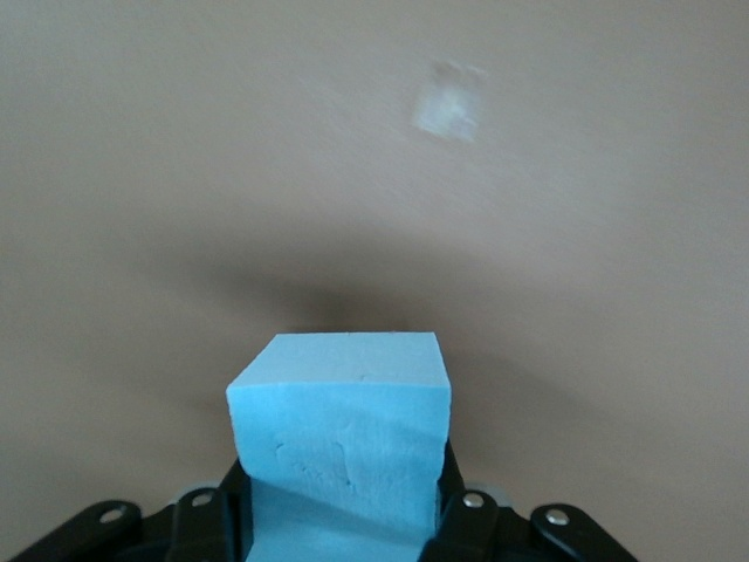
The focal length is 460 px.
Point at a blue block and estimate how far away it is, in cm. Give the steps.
Pixel: (342, 415)
Edges: (236, 447), (444, 447)
Apparent size = 444 - 236 = 208 px
Physical size ≈ 5.9 cm
Distance = focal length × physical size / apparent size = 460 × 5.9 / 208 = 13.0 cm
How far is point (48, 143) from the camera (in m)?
0.201
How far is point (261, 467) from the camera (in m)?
0.130
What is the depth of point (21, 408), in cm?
22.4
